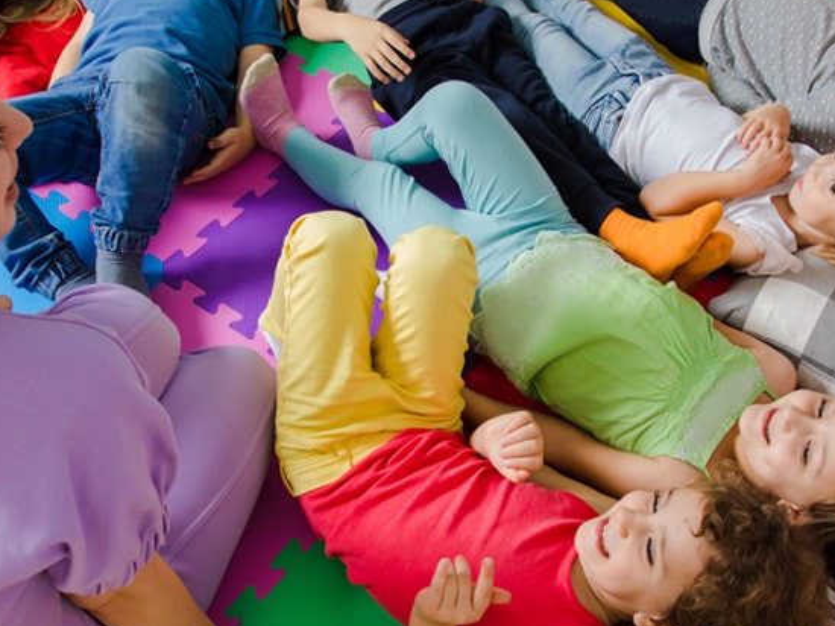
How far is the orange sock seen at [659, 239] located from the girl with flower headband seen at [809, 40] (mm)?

456 mm

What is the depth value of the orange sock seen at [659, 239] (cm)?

140.3 cm

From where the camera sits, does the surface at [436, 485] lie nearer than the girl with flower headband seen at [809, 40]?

Yes

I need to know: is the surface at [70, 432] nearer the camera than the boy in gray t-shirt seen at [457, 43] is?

Yes

